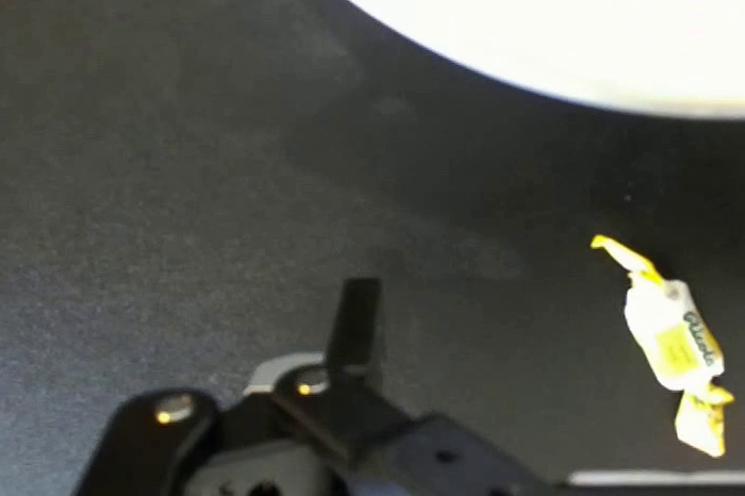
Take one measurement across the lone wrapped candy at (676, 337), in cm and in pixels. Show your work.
Physical span ≈ 1.5 cm
Edge pixels: (643, 353), (706, 324)
Span in pixels = √((706 - 643)² + (353 - 324)²) = 69 px
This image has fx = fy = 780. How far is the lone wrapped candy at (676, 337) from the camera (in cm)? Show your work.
Distance from the camera = focal length × physical span / span in pixels = 780 × 1.5 / 69 = 17.0 cm
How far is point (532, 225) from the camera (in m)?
0.182
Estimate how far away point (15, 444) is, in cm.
21.1
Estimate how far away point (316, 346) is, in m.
0.195
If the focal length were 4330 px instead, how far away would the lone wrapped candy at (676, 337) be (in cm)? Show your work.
Distance from the camera = focal length × physical span / span in pixels = 4330 × 1.5 / 69 = 94.1 cm
